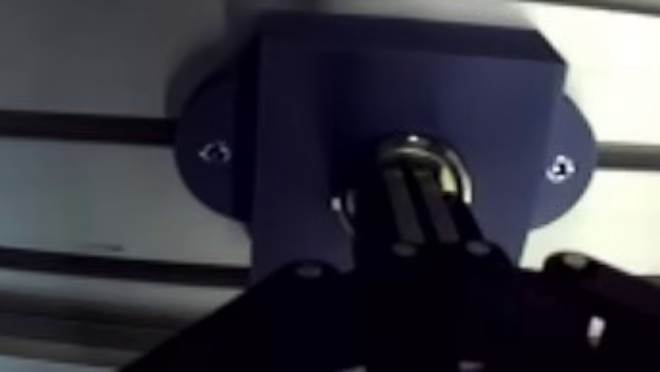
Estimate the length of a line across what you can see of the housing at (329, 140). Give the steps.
Real span ≈ 11.2 cm
Edge pixels: (176, 154), (581, 118)
Span in pixels = √((581 − 176)² + (154 − 118)²) = 407 px
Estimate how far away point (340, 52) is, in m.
0.169
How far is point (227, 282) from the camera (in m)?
0.232
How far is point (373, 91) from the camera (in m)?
0.173
